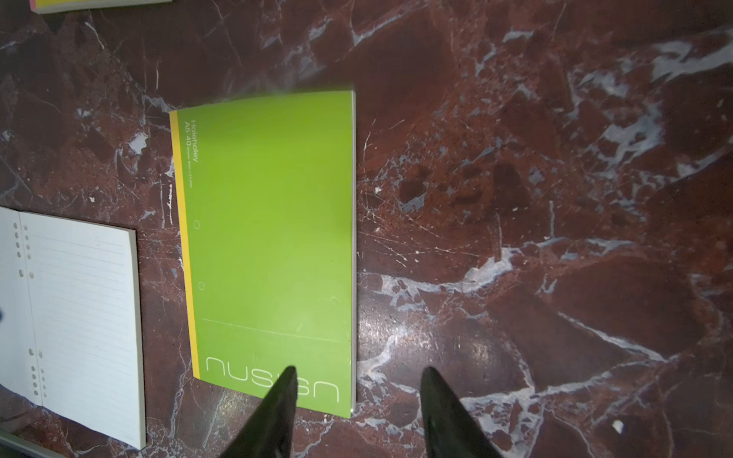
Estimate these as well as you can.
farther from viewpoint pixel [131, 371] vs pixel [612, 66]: Pixel [131, 371]
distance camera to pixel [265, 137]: 18 cm
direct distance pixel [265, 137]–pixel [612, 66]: 21 cm
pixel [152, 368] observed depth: 25 cm
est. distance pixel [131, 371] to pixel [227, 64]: 28 cm
